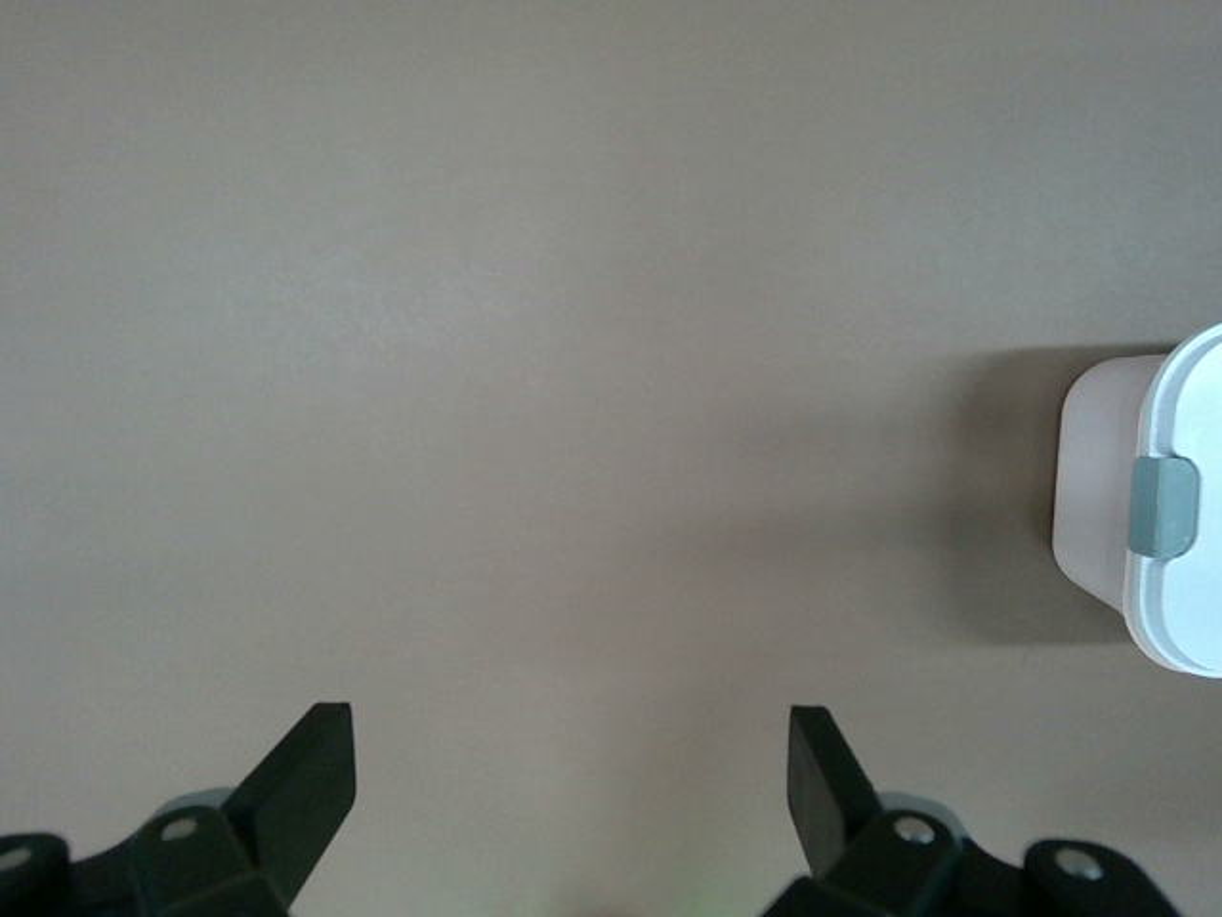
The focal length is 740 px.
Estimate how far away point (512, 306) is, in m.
0.60
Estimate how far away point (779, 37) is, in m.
0.57
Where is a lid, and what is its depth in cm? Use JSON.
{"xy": [1173, 591], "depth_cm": 48.4}
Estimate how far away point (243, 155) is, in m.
0.57
